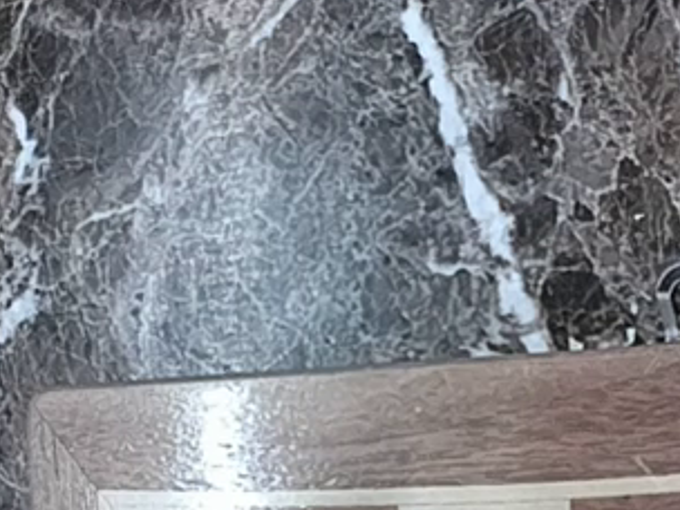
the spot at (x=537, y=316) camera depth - 15.5 cm.
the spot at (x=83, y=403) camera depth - 15.4 cm.
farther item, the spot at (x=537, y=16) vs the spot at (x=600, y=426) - The spot at (x=537, y=16).
